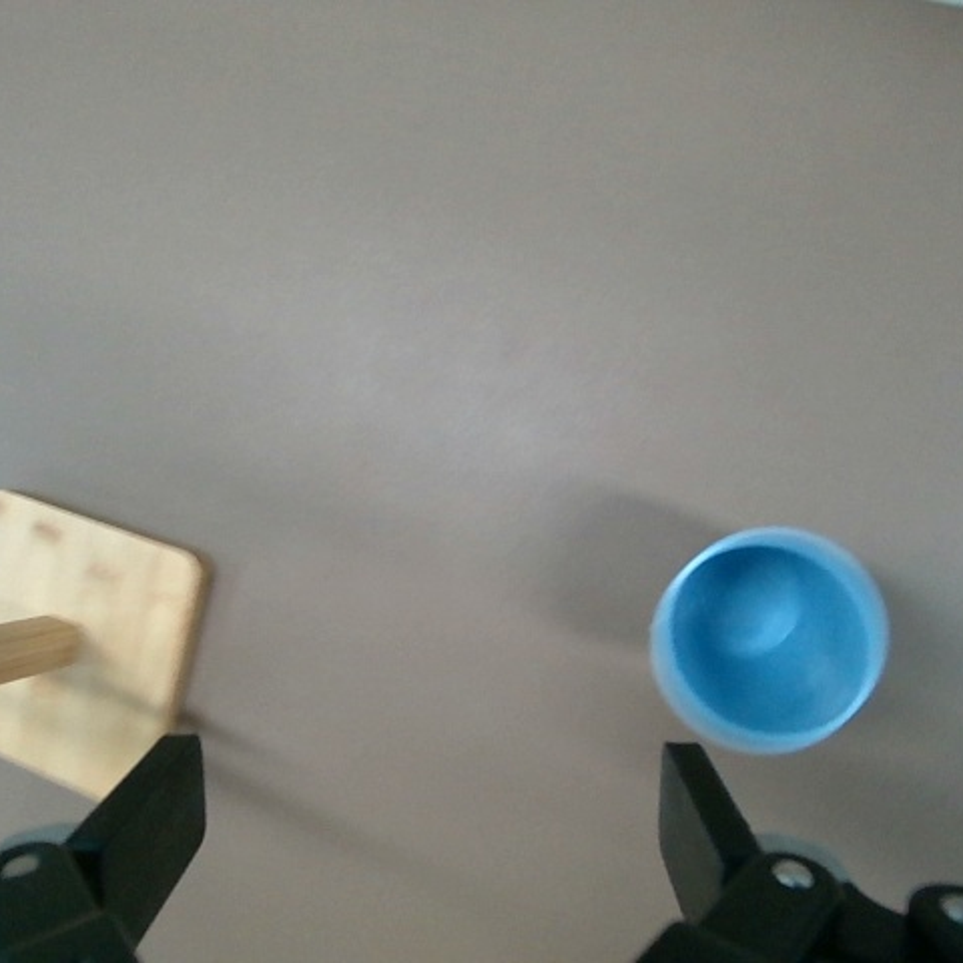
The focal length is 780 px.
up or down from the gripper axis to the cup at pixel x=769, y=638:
Down
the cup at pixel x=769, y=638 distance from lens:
15.0 inches
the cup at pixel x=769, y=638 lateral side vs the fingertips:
Right
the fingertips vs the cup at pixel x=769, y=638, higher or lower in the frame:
Lower
